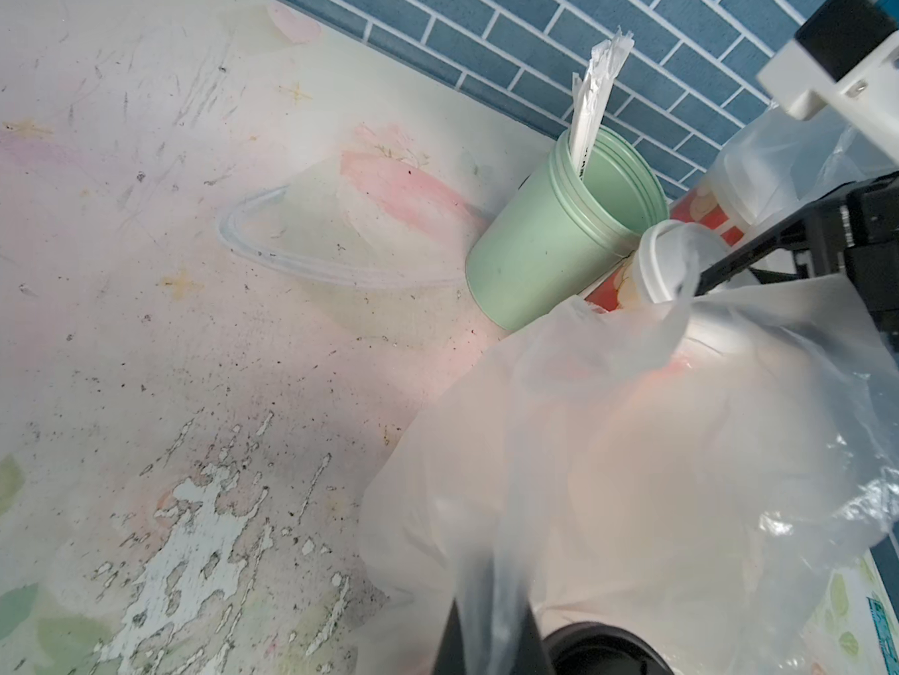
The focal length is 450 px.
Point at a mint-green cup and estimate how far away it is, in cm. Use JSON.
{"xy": [571, 225], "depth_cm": 32.3}
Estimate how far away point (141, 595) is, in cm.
22.8
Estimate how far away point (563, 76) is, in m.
0.593
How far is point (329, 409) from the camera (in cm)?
31.4
